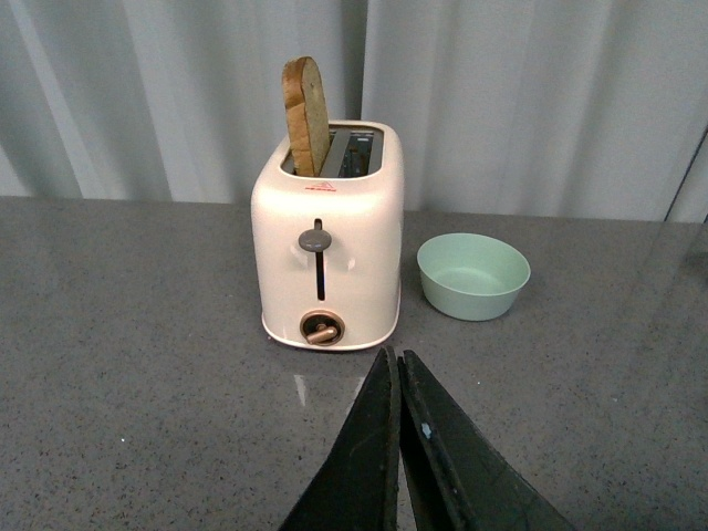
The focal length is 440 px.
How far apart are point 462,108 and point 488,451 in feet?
1.942

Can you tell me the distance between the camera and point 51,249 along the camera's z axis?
0.585 metres

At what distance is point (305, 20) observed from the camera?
520 mm

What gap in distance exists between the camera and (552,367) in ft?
1.353

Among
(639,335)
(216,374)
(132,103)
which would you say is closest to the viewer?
(216,374)

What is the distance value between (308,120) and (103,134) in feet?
1.409

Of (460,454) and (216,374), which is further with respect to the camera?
(216,374)

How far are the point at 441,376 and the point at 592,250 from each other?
0.337 metres

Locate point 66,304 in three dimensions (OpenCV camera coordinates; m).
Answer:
(-0.318, 0.036, 0.486)

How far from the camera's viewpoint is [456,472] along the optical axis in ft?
0.207

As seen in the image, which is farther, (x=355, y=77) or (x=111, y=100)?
(x=111, y=100)

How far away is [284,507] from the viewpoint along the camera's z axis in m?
0.300

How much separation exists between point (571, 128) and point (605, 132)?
0.151ft

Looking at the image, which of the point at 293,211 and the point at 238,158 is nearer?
the point at 293,211

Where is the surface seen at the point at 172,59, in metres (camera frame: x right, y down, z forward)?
(-0.234, -0.274, 0.563)

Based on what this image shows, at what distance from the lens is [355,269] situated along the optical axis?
0.356 meters

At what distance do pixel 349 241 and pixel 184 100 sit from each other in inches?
15.74

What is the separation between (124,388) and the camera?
1.263 ft

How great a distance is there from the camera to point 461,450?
6.7 centimetres

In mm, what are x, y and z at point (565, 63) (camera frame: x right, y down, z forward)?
(268, -263, 552)

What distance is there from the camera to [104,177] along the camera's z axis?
0.679 meters

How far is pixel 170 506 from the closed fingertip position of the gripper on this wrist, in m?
0.276

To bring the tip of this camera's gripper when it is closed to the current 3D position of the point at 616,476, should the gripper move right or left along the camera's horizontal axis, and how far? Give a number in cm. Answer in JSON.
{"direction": "right", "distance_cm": 18.5}

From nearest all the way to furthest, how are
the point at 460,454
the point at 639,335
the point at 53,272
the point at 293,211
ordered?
the point at 460,454 < the point at 293,211 < the point at 639,335 < the point at 53,272

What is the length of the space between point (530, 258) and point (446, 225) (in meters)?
0.133

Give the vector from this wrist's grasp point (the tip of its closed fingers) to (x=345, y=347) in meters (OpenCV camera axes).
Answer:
(-0.016, 0.048, 0.300)

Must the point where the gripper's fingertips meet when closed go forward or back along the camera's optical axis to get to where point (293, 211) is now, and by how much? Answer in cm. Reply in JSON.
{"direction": "forward", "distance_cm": 23.6}
